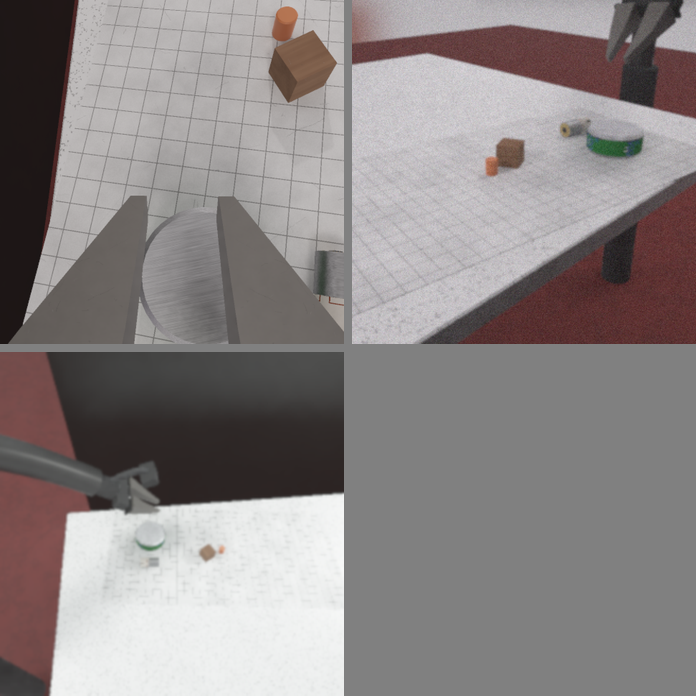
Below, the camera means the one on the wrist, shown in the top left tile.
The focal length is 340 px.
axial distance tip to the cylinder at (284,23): 19.9 cm
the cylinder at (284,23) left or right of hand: right
